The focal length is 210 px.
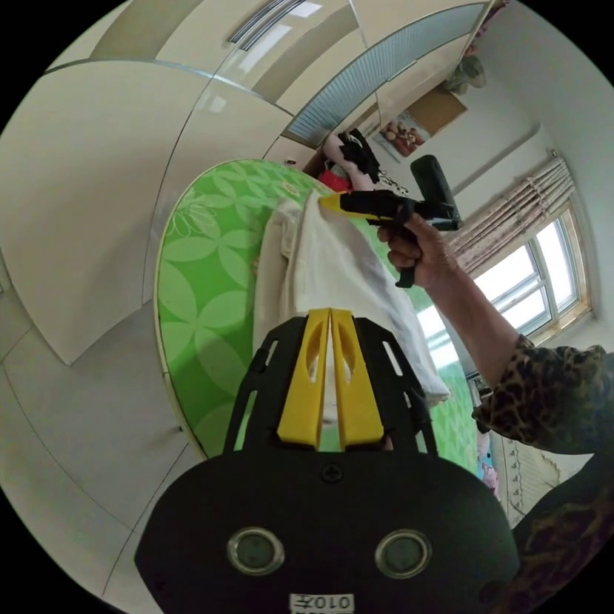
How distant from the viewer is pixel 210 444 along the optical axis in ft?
0.372

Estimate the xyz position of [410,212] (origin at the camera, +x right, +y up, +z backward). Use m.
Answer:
(0.114, 0.107, -0.201)

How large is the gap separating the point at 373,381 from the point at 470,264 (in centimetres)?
232.7

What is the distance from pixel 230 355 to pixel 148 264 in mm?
750

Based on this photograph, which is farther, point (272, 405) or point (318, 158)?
point (318, 158)

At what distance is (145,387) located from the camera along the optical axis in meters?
0.687

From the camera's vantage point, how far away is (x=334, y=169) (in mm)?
1008

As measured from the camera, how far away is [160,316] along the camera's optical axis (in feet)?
0.453

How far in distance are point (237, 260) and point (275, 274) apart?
0.046 m

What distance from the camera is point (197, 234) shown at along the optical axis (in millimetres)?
204

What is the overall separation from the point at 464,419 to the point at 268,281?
0.693m

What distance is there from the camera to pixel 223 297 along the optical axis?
18.7 centimetres

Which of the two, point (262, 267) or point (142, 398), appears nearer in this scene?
point (262, 267)

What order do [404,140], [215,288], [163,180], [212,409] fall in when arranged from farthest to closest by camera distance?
1. [404,140]
2. [163,180]
3. [215,288]
4. [212,409]

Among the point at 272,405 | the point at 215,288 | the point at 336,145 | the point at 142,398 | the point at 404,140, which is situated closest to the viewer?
the point at 272,405

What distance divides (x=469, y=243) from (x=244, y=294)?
2200 millimetres

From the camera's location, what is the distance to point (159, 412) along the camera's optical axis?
26.52 inches

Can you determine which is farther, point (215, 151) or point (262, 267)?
point (215, 151)

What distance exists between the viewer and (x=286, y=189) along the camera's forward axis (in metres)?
0.435

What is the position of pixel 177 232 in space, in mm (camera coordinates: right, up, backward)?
(-136, 77, -187)

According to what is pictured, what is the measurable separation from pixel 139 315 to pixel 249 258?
0.942 metres

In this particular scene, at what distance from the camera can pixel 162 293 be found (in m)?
0.148

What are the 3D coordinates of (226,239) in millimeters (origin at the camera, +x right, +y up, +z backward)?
(-96, 79, -230)
